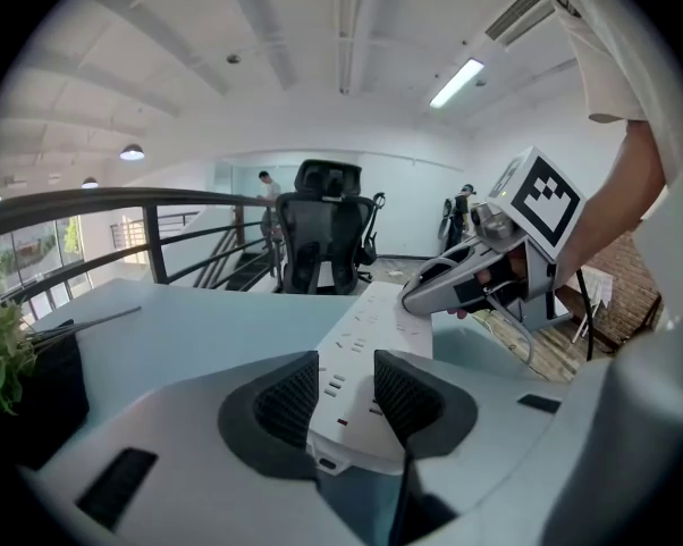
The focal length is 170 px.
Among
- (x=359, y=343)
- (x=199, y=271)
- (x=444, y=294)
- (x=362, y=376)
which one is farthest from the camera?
(x=199, y=271)

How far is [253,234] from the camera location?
4.06 meters

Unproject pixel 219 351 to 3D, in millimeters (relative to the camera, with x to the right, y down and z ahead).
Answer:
(-126, 81, 148)

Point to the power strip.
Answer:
(362, 341)

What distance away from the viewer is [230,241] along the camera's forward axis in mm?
3141

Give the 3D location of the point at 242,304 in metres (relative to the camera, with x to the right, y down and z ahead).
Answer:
(-0.150, 0.049, 0.238)

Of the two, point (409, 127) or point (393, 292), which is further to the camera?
point (409, 127)

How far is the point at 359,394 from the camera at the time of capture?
9.6 cm

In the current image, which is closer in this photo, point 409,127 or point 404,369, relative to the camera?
point 404,369

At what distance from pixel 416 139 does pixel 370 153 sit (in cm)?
106.2

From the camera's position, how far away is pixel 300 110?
8.353ft

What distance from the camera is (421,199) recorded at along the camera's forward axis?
10.810ft

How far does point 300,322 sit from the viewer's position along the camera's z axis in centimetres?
21.0

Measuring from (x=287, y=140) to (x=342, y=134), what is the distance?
1.08m

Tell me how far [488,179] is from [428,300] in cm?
417.5

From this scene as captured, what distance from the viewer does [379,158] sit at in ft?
9.85

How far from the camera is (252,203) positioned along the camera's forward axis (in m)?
1.36

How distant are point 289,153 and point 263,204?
2.64 metres
